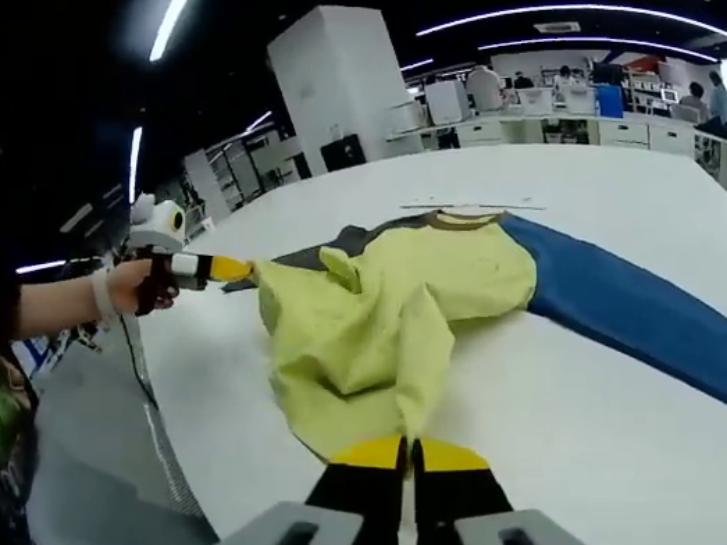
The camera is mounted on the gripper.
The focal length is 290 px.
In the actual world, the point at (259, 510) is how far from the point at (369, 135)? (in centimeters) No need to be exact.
Straight line: 299 cm.
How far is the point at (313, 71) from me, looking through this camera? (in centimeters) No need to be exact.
The depth is 257 cm.
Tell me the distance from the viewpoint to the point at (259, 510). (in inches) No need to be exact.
6 in, roughly.
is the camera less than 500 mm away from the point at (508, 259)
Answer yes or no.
Yes
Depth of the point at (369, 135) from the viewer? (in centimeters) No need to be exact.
Close to 272 cm.
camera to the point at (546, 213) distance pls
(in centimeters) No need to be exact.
Maybe 37 cm.
